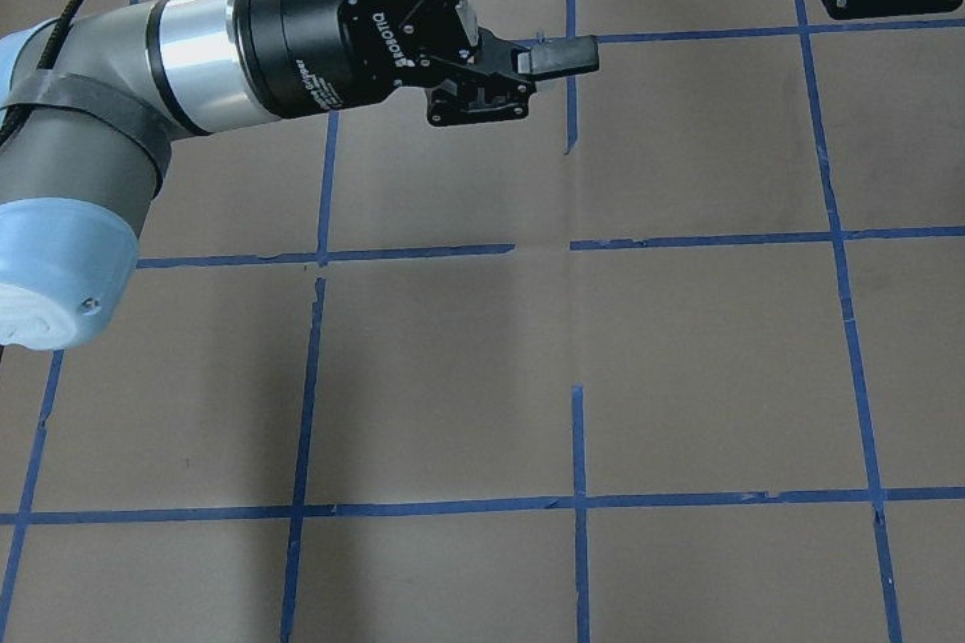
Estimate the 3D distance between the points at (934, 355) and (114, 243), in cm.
67.0
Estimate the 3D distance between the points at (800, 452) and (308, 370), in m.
0.440
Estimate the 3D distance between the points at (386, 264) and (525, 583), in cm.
31.7
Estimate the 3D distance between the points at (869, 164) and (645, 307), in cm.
26.5
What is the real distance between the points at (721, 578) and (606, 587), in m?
0.093
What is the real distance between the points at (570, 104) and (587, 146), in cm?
5.0
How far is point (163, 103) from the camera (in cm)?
48.5
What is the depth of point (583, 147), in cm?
92.9
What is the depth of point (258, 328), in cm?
86.9
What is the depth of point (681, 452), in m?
0.797
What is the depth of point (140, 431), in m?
0.832
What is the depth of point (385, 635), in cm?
74.8
